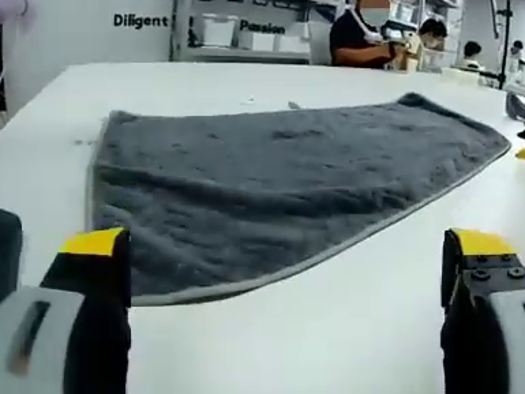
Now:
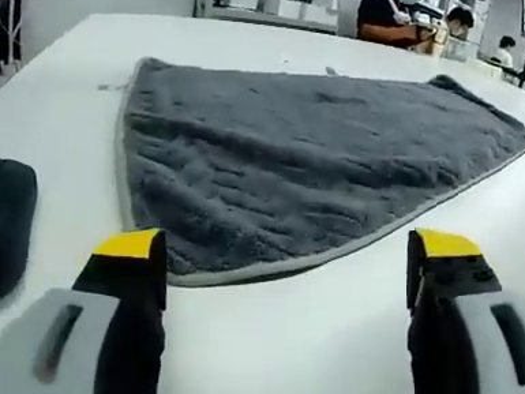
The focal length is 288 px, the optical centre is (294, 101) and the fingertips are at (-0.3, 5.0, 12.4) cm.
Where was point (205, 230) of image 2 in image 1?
[154, 262]
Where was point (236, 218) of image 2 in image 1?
[179, 252]
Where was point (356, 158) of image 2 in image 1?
[298, 192]
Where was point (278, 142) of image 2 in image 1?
[227, 183]
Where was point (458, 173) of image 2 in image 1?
[410, 195]
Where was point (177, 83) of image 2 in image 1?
[142, 134]
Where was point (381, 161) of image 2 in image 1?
[321, 193]
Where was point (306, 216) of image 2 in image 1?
[242, 248]
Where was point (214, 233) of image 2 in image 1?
[162, 265]
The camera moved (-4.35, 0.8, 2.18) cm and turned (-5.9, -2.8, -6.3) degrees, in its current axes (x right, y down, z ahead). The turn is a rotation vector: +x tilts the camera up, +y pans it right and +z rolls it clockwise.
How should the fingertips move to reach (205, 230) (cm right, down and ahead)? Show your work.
In image 1: (154, 262)
Lens distortion: too large to triangulate
Depth by eye: about 13.4 cm
Right of the camera: about -4.6 cm
Down from the camera: about 6.7 cm
Offset = (right, down, depth) - fingertips = (-4.6, 6.7, 13.4) - (-0.3, 5.0, 12.4) = (-4.3, 1.7, 1.0) cm
Is that point where the fingertips would close? maybe
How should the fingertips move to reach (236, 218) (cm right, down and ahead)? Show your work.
In image 1: (179, 252)
Lens distortion: too large to triangulate
Depth by eye: about 14.8 cm
Right of the camera: about -3.2 cm
Down from the camera: about 6.5 cm
Offset = (right, down, depth) - fingertips = (-3.2, 6.5, 14.8) - (-0.3, 5.0, 12.4) = (-2.9, 1.5, 2.4) cm
Is that point where the fingertips would close? no
